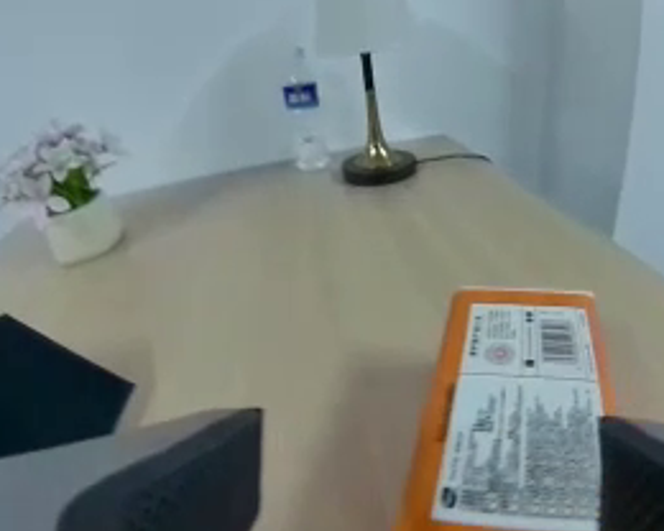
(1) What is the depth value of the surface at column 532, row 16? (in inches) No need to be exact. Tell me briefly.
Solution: It's roughly 26 inches from the lens.
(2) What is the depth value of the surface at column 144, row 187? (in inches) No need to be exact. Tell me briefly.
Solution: It's roughly 31 inches from the lens.
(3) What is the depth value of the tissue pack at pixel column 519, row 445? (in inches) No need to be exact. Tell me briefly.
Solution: It's roughly 6 inches from the lens.
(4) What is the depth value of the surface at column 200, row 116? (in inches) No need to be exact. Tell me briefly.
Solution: It's roughly 29 inches from the lens.
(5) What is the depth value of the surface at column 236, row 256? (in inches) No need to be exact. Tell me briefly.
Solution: It's roughly 19 inches from the lens.
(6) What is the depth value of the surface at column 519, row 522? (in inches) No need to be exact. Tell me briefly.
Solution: It's roughly 5 inches from the lens.
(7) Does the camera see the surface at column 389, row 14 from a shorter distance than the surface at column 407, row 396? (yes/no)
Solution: no
